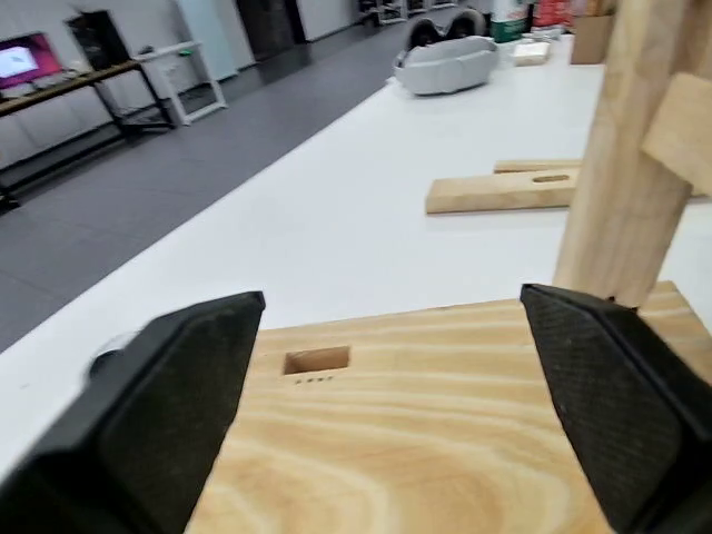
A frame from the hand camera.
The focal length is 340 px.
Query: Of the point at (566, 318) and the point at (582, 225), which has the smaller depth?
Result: the point at (566, 318)
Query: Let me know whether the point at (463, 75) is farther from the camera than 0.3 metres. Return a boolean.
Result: true
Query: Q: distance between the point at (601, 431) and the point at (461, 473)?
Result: 0.093 metres
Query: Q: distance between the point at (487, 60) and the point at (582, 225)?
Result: 0.600 metres
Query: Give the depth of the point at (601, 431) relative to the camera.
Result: 0.065 metres
